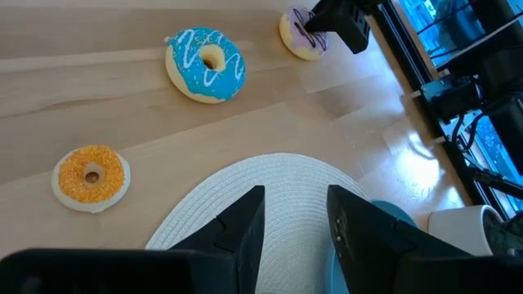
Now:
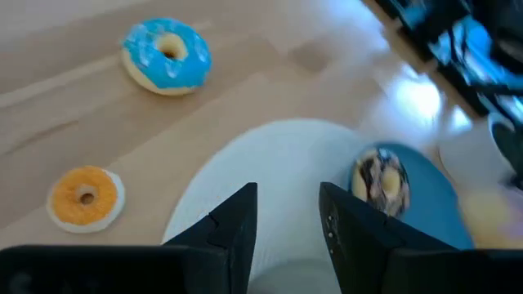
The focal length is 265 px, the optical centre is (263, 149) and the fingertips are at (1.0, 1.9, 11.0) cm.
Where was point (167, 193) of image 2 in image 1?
[168, 194]
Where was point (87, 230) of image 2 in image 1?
[83, 209]
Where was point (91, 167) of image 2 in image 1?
[105, 148]
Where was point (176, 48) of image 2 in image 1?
[216, 60]
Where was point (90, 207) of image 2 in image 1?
[93, 187]
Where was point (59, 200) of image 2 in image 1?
[67, 172]
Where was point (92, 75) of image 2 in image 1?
[131, 61]
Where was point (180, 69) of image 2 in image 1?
[214, 79]
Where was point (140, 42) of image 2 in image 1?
[185, 45]
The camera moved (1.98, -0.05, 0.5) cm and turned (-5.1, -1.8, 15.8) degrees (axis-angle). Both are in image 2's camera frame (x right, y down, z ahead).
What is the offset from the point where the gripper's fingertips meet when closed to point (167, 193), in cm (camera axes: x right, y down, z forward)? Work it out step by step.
Same point in image 1: (168, 194)
Lens distortion: small
With the camera's turn undone = (168, 194) rotated by (5.1, 1.8, -15.8) degrees = (191, 192)
Disparity in x = 191 - 167 = 24 px
Pixels from centre = 191 - 263 = -72 px
Depth = (focal length * move right - pixels from centre * move ahead) / disparity = (265 * 1.98 - (-72) * 0.5) / 24 = (524.7 - (-36)) / 24 = 560.7 / 24 = 23.4 cm
Right of the camera = (x - centre x) * depth / focal length = (167 - 263) * 23.4 / 265 = -8.5 cm
Down from the camera = (y - centre y) * depth / focal length = (193 - 149) * 23.4 / 265 = 3.9 cm
Offset = (right, down, depth) - fingertips = (-8.5, 3.9, 23.4) - (1.0, 1.9, 11.0) = (-9.5, 2.0, 12.4) cm
Is that point where the fingertips would close? no
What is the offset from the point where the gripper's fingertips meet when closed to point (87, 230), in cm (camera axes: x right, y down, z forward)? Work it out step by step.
Same point in image 1: (83, 209)
Lens distortion: small
With the camera's turn undone = (83, 209) rotated by (5.1, 1.8, -15.8) degrees = (118, 227)
Disparity in x = 118 - 87 = 31 px
Pixels from centre = 118 - 263 = -145 px
Depth = (focal length * move right - pixels from centre * move ahead) / disparity = (265 * 1.98 - (-145) * 0.5) / 31 = (524.7 - (-72.5)) / 31 = 597.2 / 31 = 19.3 cm
Right of the camera ≈ -13.0 cm
Down from the camera ≈ 6.0 cm
Offset = (right, down, depth) - fingertips = (-13.0, 6.0, 19.3) - (1.0, 1.9, 11.0) = (-14.0, 4.1, 8.3) cm
Is that point where the fingertips would close? no
